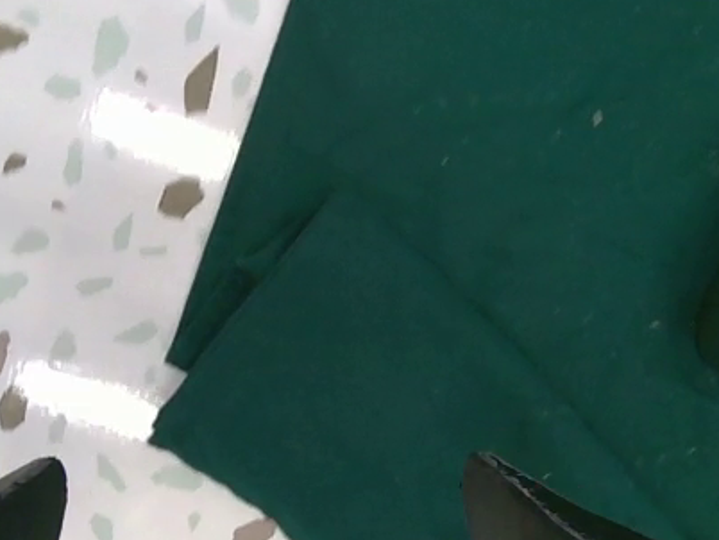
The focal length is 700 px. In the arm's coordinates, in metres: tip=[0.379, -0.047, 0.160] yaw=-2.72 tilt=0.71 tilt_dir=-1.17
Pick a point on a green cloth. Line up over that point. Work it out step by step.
Green cloth: at (560, 99)
Spot straight below the gripper: (272, 363)
Offset right in the image ≈ 0.114 m
Offset up in the image ≈ 0.107 m
Image right, in the arm's axes = (cos(yaw), sin(yaw)) = (cos(-2.72), sin(-2.72)) = (-0.912, -0.409)
Image up, in the arm's axes = (-sin(yaw), cos(yaw)) = (0.409, -0.912)
Move = offset right × image right + offset up × image up = 0.114 × (-0.912, -0.409) + 0.107 × (0.409, -0.912) = (-0.060, -0.144) m
Target = tip + move = (0.379, -0.047) + (-0.060, -0.144) = (0.319, -0.191) m
Distance to move = √((-0.060)² + (-0.144)²) = 0.156 m
Lined up before the move (within 0.02 m)? 0.156 ≥ 0.02, so no
